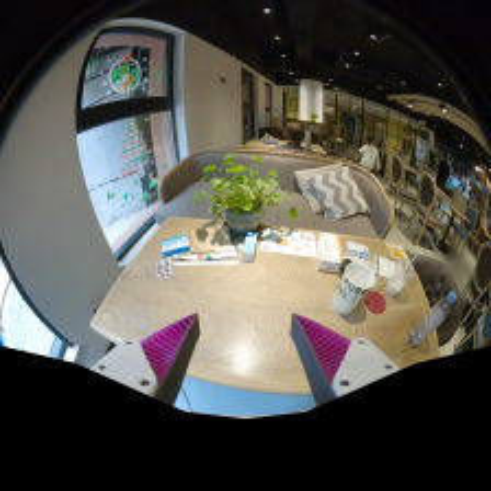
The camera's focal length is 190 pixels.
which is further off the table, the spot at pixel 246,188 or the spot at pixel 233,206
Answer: The spot at pixel 246,188.
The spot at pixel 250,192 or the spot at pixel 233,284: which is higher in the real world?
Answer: The spot at pixel 250,192.
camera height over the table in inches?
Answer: 18.0 in.
